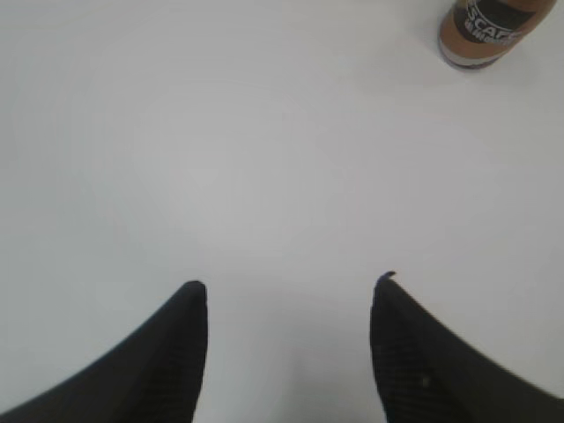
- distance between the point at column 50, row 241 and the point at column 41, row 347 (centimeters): 8.2
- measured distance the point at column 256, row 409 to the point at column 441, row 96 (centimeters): 29.3
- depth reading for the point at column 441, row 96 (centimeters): 36.7
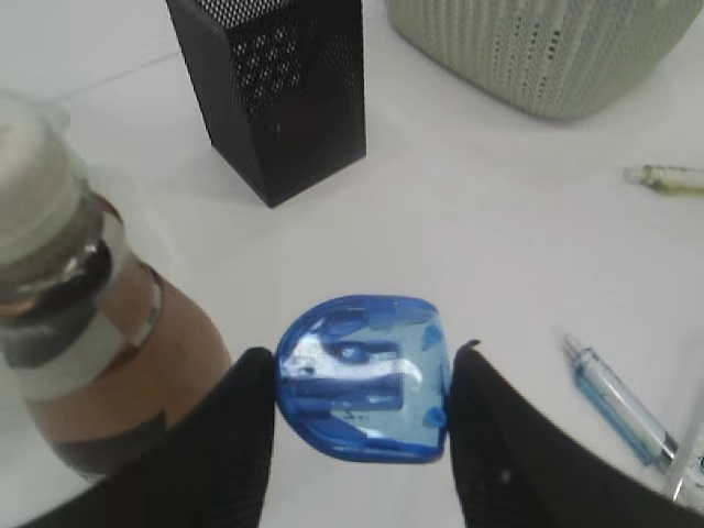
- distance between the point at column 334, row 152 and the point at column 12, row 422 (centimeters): 20.4
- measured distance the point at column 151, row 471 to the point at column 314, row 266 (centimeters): 21.1
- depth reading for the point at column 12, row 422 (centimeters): 24.0
